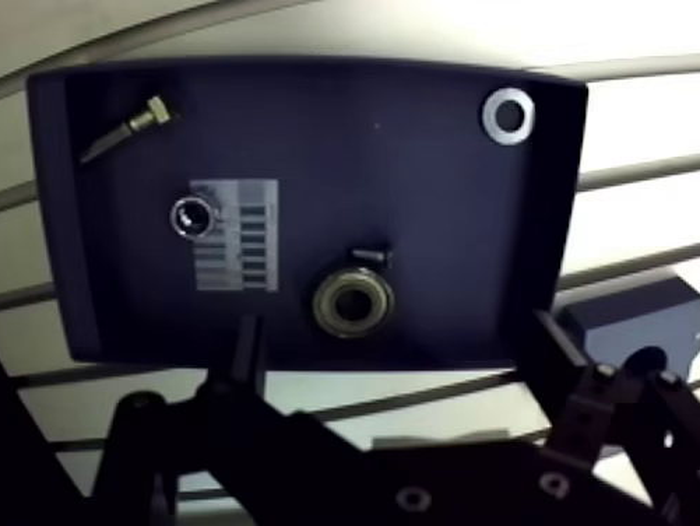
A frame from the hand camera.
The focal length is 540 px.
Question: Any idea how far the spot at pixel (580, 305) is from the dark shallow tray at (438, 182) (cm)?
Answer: 10.1 cm

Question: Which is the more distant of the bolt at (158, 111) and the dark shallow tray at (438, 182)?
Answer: the dark shallow tray

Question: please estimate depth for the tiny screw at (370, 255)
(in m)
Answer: 0.223 m

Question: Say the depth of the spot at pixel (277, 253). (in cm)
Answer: 22.5 cm

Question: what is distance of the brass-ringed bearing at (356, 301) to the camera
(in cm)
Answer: 23.4 cm

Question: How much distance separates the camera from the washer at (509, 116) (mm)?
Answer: 208 mm

